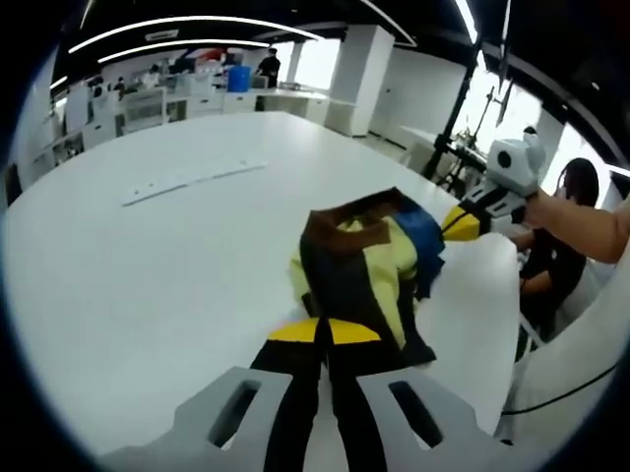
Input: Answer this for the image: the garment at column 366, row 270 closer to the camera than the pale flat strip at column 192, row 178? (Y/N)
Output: Y.
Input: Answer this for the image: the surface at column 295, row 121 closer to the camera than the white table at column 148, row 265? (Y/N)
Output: N.
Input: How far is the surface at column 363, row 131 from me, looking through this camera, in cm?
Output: 396.6 centimetres.
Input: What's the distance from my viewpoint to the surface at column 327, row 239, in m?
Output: 0.146 metres.
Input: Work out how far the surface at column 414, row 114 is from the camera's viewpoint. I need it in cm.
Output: 357.9 centimetres.
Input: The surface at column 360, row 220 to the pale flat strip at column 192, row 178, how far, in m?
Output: 0.315 metres.
